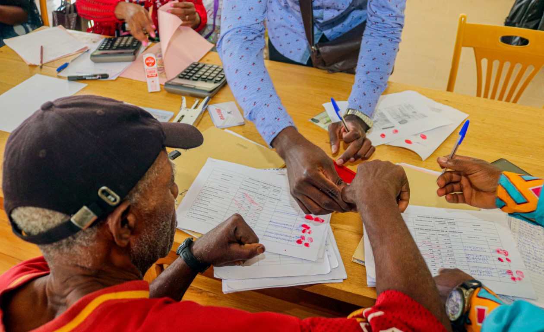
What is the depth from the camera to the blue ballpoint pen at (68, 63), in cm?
170.9
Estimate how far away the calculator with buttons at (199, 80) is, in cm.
156.8
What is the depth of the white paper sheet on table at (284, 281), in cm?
93.2
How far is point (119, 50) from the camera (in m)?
1.768
